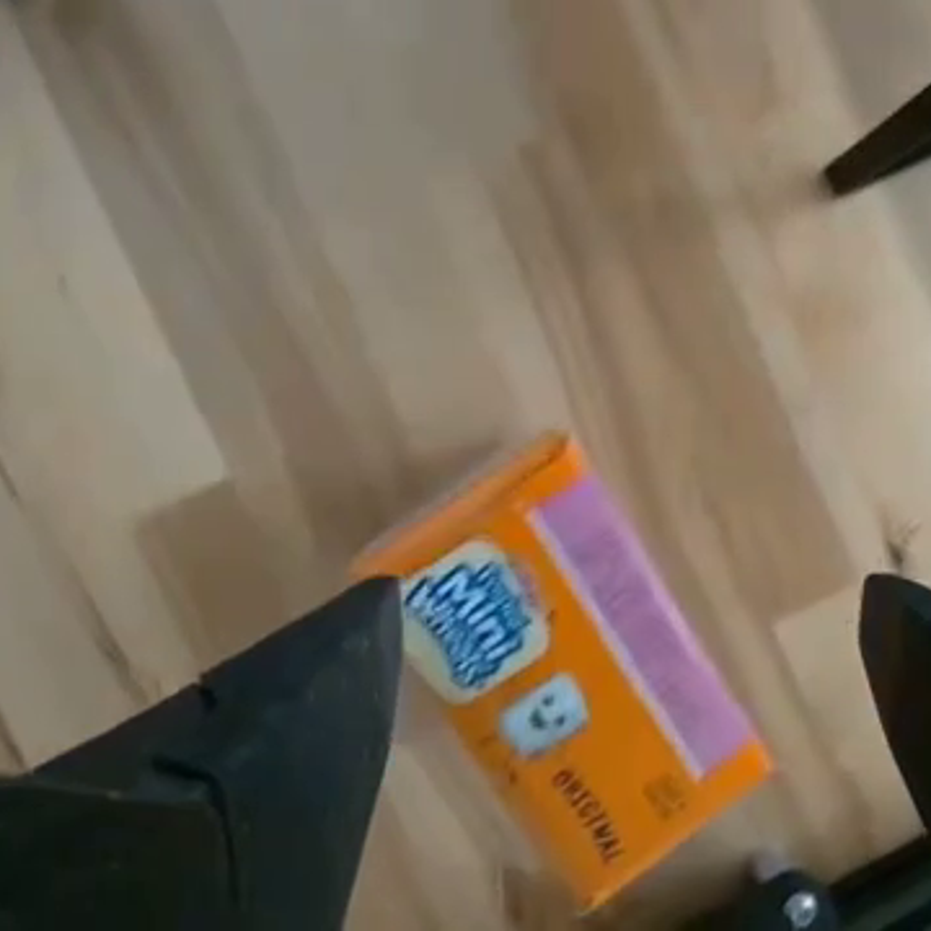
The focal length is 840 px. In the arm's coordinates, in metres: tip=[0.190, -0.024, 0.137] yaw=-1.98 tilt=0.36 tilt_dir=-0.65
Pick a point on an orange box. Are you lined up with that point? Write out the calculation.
Orange box: at (567, 676)
Going straight down, the gripper lands at: (613, 578)
Error right in the image ≈ -0.008 m
Error up in the image ≈ -0.015 m
Image right, in the arm's axes = (cos(yaw), sin(yaw)) = (cos(-1.98), sin(-1.98)) = (-0.398, -0.917)
Image up, in the arm's axes = (-sin(yaw), cos(yaw)) = (0.917, -0.398)
Move = error right × image right + error up × image up = -0.008 × (-0.398, -0.917) + (-0.015) × (0.917, -0.398) = (-0.011, 0.013) m
New position = tip + move = (0.190, -0.024) + (-0.011, 0.013) = (0.179, -0.011) m
Distance to move = √((-0.011)² + 0.013²) = 0.017 m
Lined up (within 0.02 m)? 0.017 < 0.02, so yes
